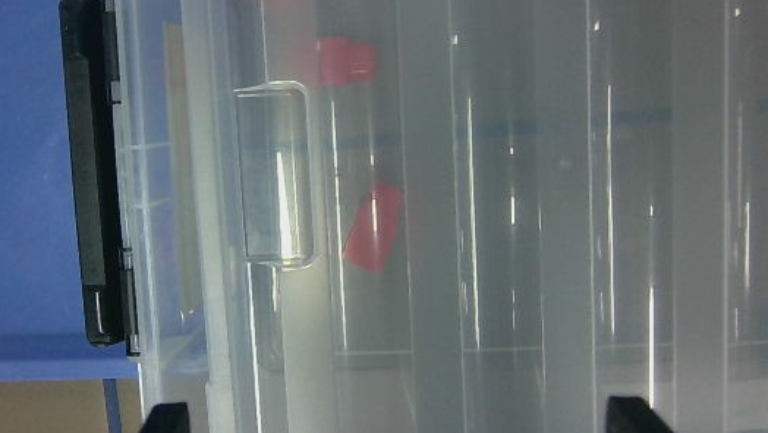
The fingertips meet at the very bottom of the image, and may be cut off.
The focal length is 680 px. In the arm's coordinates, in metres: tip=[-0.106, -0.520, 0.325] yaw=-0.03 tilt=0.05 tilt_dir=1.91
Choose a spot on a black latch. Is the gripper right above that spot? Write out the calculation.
Black latch: at (88, 16)
Spot straight below the gripper: (370, 221)
Error right in the image: about -0.134 m
Error up in the image: about 0.122 m
Image right, in the arm's axes = (cos(yaw), sin(yaw)) = (cos(-0.03), sin(-0.03)) = (1.000, -0.030)
Image up, in the arm's axes = (-sin(yaw), cos(yaw)) = (0.030, 1.000)
Move = error right * image right + error up * image up = -0.134 * (1.000, -0.030) + 0.122 * (0.030, 1.000) = (-0.130, 0.126) m
New position = tip + move = (-0.106, -0.520) + (-0.130, 0.126) = (-0.236, -0.394) m
Length of the move = sqrt((-0.130)^2 + 0.126^2) = 0.181 m
Lined up (within 0.02 m)? 0.181 >= 0.02, so no
